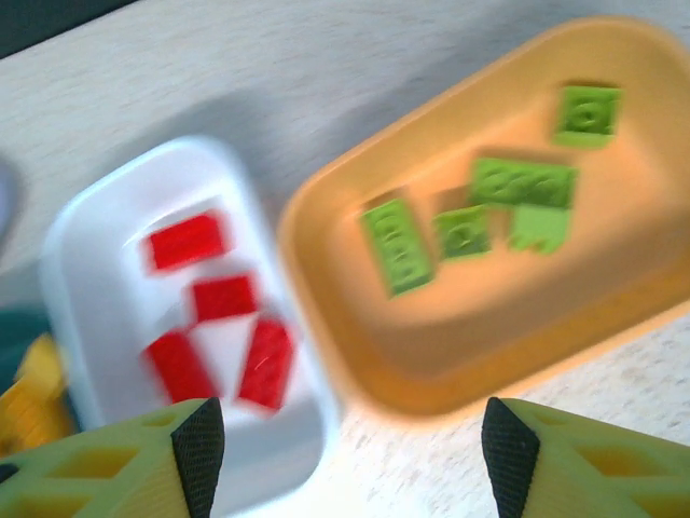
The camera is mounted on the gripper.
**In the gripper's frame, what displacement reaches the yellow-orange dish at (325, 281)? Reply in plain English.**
Move 17 millimetres left, 69 millimetres down and 191 millimetres forward.

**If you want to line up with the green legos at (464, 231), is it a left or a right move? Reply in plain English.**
Right, that's it.

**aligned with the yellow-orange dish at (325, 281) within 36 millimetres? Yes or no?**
No

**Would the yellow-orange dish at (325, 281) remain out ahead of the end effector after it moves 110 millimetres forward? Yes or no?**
Yes

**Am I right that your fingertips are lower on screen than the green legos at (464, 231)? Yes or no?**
Yes.

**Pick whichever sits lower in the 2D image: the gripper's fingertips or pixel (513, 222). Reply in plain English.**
In the 2D image, the gripper's fingertips appear lower than pixel (513, 222).

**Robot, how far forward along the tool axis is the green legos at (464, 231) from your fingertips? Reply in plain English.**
Approx. 187 millimetres.

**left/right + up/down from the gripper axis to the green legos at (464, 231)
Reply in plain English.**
Aligning the claw with the green legos at (464, 231) in the gripper's frame takes 74 millimetres right and 30 millimetres down.

